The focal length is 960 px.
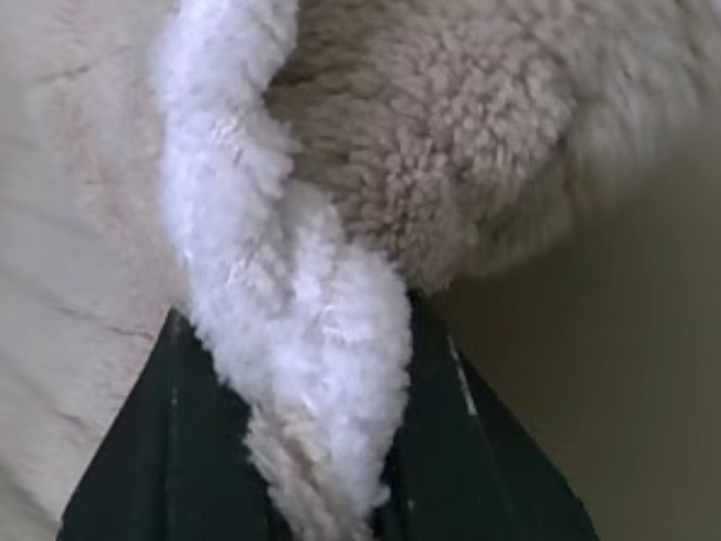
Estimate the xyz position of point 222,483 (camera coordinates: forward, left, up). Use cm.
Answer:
(6.2, 0.9, -1.4)

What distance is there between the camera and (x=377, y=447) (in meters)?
0.065

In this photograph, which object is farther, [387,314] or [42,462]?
[42,462]

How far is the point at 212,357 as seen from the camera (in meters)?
0.068

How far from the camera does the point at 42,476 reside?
0.110 metres

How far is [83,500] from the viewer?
64 mm

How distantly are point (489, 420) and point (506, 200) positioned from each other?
0.068 feet

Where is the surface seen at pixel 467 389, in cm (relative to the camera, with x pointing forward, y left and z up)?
(7.1, -0.7, -0.8)

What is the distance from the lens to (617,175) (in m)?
0.086

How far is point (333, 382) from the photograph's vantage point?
6.5 cm

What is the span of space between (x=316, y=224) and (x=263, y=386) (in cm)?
1.2

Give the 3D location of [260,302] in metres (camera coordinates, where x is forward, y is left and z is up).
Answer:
(0.065, 0.007, -0.002)

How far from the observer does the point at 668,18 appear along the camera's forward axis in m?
0.086

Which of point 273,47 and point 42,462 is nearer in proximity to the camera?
point 273,47

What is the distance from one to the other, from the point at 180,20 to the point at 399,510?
0.122 ft

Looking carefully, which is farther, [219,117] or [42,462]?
[42,462]

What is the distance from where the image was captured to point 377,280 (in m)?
0.066

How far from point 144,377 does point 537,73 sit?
4.1 centimetres

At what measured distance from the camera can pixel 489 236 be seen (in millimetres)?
87

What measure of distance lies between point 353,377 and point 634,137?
0.117 ft
